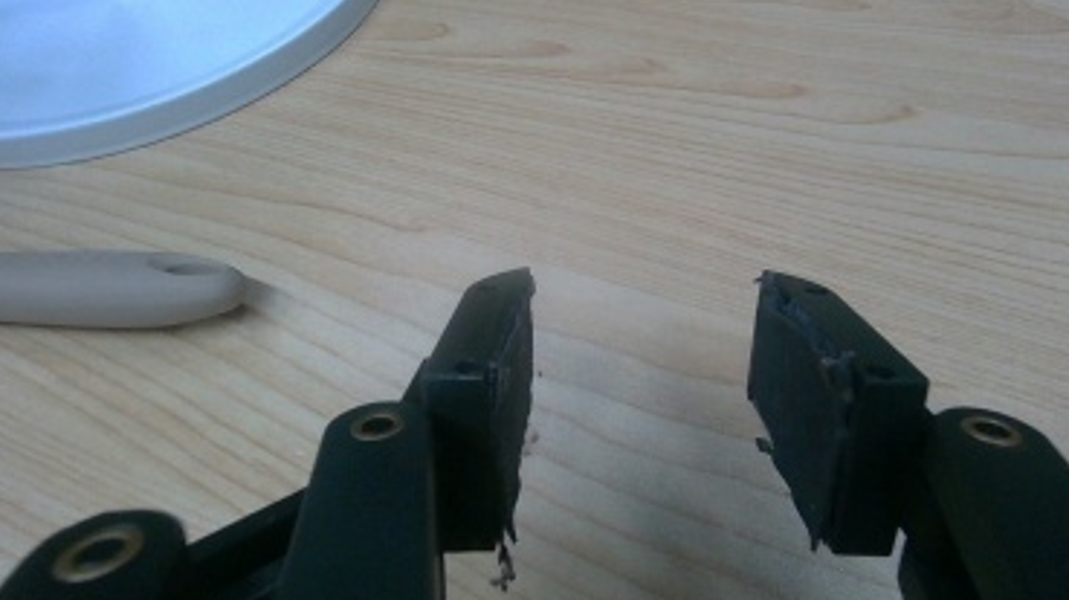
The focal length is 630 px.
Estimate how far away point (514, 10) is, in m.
0.245
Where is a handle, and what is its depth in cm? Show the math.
Pixel: (94, 288)
Endpoints: (107, 253), (107, 326)
Size in the image = 326 − 253 = 73 px
Real size ≈ 1.8 cm
Depth = focal length × real size ÷ size in the image = 630 × 1.8 ÷ 73 = 15.5 cm
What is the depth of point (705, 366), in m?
0.143
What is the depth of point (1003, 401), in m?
0.133
